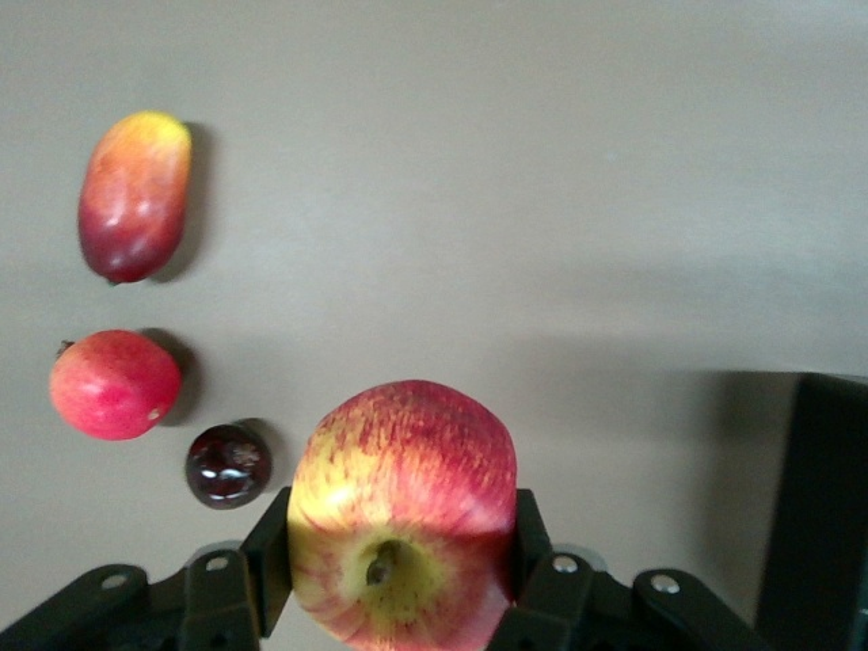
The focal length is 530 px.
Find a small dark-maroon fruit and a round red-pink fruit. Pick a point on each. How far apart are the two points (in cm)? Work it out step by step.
Small dark-maroon fruit: pixel (228, 467), depth ~ 36.7 cm
Round red-pink fruit: pixel (114, 383), depth ~ 35.0 cm
Offset across the image ~ 9.3 cm
Depth offset = 36.7 - 35.0 = 1.7 cm
Total distance = sqrt(offset across the image**2 + depth offset**2) = sqrt(9.3**2 + 1.7**2) = 9.5 cm
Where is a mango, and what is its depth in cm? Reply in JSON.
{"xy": [134, 198], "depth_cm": 34.4}
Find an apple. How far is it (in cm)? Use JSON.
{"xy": [403, 488], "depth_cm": 12.4}
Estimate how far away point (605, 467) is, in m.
0.391
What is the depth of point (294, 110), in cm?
37.7
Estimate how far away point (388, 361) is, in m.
0.393
